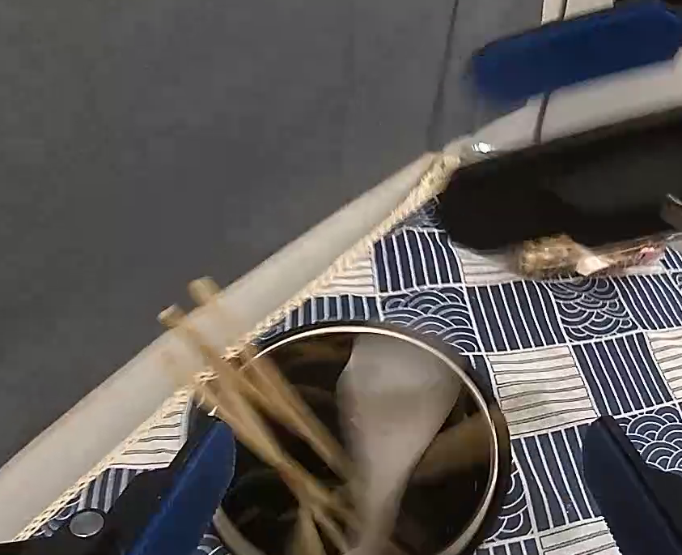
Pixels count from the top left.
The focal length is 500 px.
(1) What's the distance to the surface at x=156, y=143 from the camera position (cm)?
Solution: about 29.3 cm
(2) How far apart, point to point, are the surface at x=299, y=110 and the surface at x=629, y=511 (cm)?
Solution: about 35.5 cm
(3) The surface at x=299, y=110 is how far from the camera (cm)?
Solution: about 37.3 cm
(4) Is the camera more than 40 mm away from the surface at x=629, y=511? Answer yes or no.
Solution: yes
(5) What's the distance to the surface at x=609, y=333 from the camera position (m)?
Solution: about 0.379 m
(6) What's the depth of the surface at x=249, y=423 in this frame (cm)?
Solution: about 17.3 cm
